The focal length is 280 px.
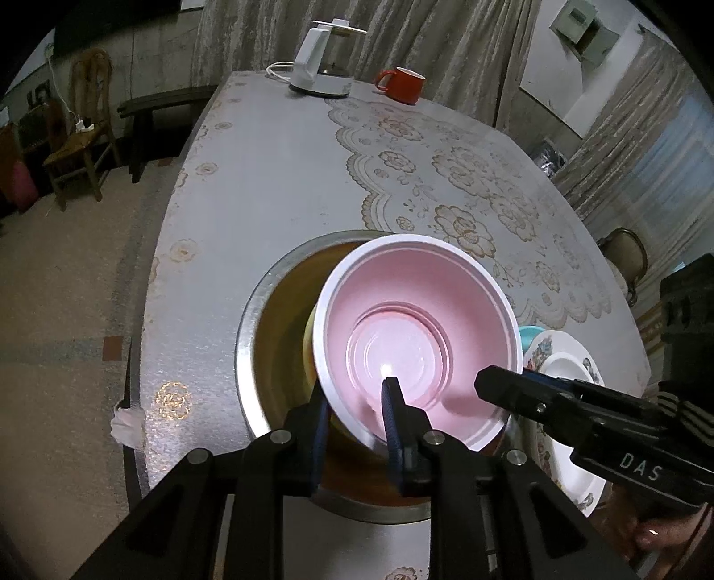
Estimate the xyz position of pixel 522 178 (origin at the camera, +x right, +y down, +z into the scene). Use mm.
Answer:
(420, -331, 531)

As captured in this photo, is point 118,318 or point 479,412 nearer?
point 479,412

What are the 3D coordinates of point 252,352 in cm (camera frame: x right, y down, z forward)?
(-4.8, 2.0, 12.3)

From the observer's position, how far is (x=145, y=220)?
1066 mm

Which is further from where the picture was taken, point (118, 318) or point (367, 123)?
point (118, 318)

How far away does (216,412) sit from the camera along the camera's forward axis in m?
0.148

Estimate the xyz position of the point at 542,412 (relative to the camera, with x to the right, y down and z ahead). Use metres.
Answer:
(0.086, 0.046, 0.097)

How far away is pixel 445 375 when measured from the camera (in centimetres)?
16.5

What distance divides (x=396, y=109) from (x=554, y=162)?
249.8 centimetres

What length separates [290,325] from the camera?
15.3cm

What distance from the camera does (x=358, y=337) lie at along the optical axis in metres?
0.165

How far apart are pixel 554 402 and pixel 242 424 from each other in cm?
17.2

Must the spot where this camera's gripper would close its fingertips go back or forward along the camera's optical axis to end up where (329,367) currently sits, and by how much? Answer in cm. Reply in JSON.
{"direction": "back", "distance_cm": 2.5}

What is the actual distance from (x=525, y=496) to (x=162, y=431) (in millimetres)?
187

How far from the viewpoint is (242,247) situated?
0.209 m

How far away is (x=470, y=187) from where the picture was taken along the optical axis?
0.384 meters

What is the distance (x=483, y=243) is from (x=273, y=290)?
0.280m

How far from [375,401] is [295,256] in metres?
0.096

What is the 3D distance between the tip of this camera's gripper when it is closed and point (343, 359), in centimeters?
2.6

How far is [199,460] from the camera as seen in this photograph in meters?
0.063

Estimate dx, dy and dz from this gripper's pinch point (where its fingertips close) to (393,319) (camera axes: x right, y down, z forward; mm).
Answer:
(25, -30, 44)

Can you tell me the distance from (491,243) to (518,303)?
3.57 inches

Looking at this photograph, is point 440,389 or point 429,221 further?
point 429,221

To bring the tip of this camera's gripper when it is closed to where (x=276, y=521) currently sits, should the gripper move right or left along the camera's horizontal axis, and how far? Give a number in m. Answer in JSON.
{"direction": "left", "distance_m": 0.018}

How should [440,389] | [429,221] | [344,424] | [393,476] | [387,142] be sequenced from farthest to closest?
[387,142], [429,221], [440,389], [344,424], [393,476]

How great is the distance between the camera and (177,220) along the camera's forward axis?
203mm

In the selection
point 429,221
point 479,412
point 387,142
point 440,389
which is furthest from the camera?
point 387,142
